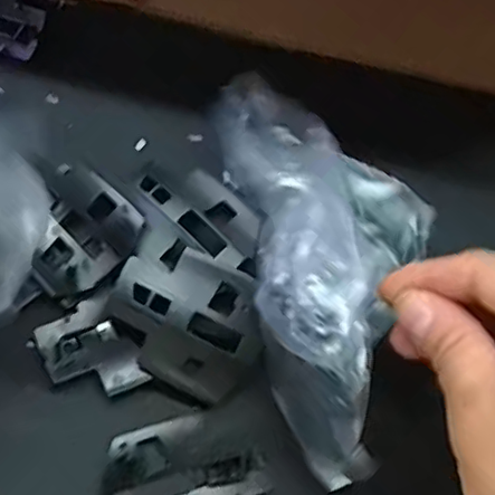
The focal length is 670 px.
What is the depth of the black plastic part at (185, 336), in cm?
28.1
